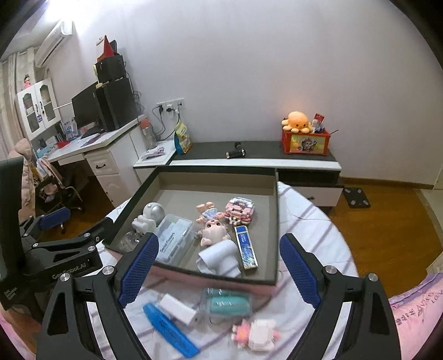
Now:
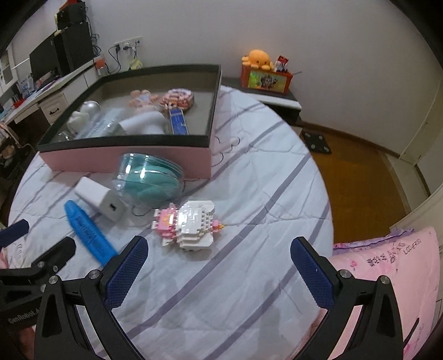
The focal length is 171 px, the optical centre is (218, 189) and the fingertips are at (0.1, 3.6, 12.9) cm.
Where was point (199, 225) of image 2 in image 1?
[266, 338]
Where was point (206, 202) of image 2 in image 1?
[270, 321]
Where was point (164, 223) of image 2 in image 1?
[240, 336]
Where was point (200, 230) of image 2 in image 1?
[266, 341]
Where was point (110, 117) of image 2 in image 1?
[179, 230]
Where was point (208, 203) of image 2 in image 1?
[271, 322]
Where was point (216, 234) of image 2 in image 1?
[275, 340]
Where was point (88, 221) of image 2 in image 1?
[171, 325]
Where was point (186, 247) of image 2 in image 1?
[255, 350]
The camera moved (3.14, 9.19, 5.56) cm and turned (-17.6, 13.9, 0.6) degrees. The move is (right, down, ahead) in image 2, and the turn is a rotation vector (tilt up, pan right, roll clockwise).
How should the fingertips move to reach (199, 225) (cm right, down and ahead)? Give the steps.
Match in image 1: (266, 338)
Lens distortion: too large to triangulate
Depth ≈ 13.0 cm
Right of the camera = (x - centre x) · depth / focal length = (199 - 218) · 13.0 / 171 = -1.4 cm
Down from the camera = (y - centre y) · depth / focal length = (225 - 189) · 13.0 / 171 = 2.7 cm
Offset = (right, down, depth) - fingertips = (-1.4, 2.7, 13.0) - (0.1, 3.6, 12.9) = (-1.5, -0.9, 0.1) cm
Between the fingers? yes
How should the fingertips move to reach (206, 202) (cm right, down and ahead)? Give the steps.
Match in image 1: (270, 321)
Lens distortion: too large to triangulate
Depth ≈ 15.0 cm
Right of the camera = (x - centre x) · depth / focal length = (206 - 218) · 15.0 / 171 = -1.1 cm
Down from the camera = (y - centre y) · depth / focal length = (202 - 189) · 15.0 / 171 = 1.1 cm
Offset = (right, down, depth) - fingertips = (-1.1, 1.1, 15.0) - (0.1, 3.6, 12.9) = (-1.2, -2.5, 2.1) cm
Between the fingers? no
